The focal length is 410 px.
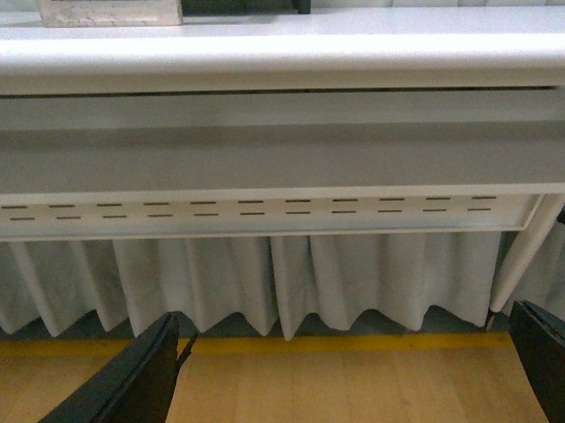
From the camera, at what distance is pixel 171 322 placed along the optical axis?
9.5cm

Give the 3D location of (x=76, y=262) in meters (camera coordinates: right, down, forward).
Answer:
(-0.474, 0.119, 0.950)

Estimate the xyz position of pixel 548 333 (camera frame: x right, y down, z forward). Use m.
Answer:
(0.055, 0.025, 0.082)

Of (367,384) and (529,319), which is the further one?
(367,384)

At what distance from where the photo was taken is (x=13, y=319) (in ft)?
3.168

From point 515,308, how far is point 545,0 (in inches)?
30.26

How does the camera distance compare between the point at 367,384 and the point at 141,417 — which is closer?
the point at 141,417

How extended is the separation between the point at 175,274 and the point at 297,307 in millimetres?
286

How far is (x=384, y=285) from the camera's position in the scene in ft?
3.076

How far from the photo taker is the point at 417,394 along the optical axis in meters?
0.812

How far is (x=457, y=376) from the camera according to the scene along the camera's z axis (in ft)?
2.775

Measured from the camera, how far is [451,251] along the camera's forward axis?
0.945 meters

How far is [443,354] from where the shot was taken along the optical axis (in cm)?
88.4

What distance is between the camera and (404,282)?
2.974 ft

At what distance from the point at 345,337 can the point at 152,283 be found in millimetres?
456

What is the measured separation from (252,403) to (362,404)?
0.221 m

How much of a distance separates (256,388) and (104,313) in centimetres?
38.6

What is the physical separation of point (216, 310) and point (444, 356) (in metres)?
0.521

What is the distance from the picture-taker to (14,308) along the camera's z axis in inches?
38.09

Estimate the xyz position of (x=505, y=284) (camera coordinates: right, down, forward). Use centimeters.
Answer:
(47.3, 15.5, 84.5)

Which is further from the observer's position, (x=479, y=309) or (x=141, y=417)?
(x=479, y=309)
